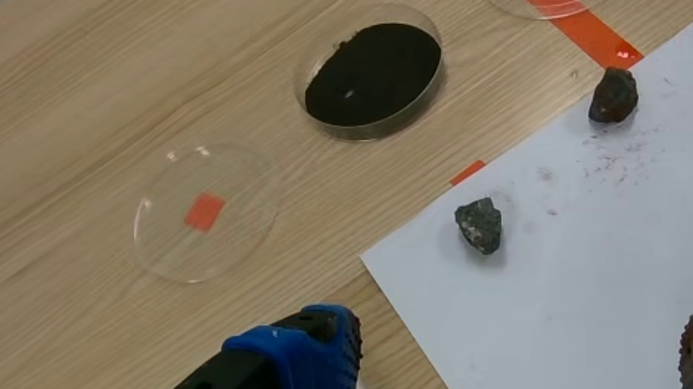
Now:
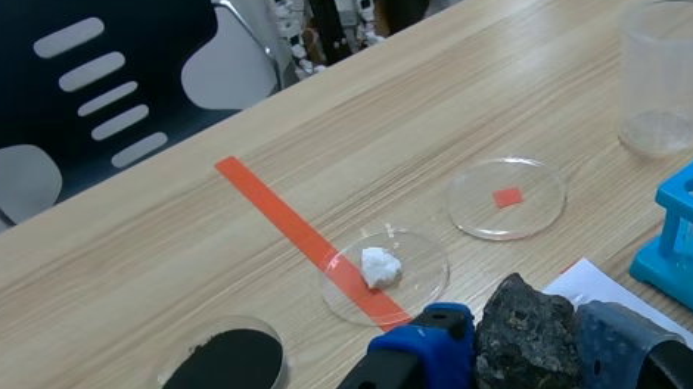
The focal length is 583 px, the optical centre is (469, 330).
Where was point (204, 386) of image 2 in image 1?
[352, 85]
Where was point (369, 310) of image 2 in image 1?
[536, 1]
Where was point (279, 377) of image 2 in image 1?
[436, 76]
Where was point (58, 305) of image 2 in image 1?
[190, 0]
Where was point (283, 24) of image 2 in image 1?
out of view
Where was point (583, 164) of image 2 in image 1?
out of view
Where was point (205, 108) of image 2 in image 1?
out of view
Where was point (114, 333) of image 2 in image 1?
[252, 30]
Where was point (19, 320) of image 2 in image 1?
[154, 16]
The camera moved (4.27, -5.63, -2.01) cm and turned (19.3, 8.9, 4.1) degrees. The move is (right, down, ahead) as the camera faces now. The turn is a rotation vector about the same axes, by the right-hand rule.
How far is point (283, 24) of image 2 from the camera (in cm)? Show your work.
Match in image 1: out of view, so can't triangulate
Depth by eye ≈ 130.9 cm
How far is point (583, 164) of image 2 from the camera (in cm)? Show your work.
Match in image 1: out of view, so can't triangulate
Depth by eye ≈ 47.5 cm
